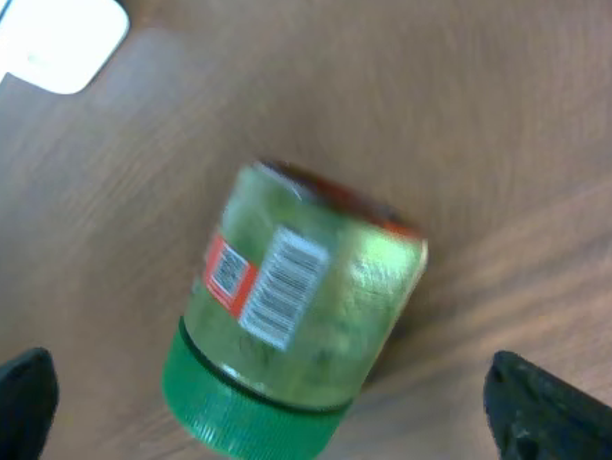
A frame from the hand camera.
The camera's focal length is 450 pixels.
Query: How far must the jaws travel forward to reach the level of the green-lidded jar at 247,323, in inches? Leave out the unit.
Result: 1.2
